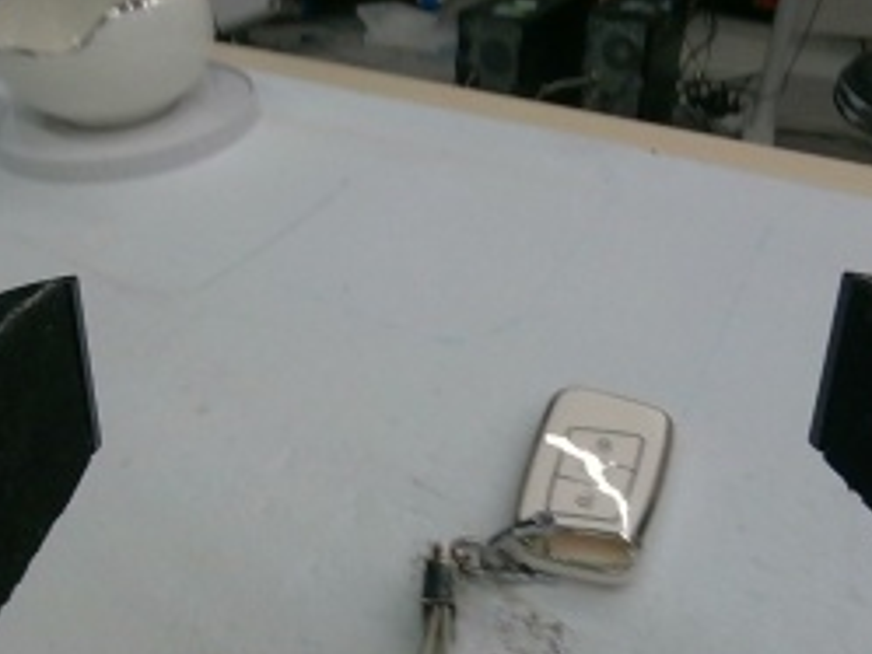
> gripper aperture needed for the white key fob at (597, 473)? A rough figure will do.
roughly 0.03 m
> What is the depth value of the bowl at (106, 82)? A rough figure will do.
roughly 0.43 m
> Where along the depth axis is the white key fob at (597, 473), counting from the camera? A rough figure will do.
roughly 0.22 m
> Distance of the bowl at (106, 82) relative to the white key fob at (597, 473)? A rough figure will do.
roughly 0.34 m
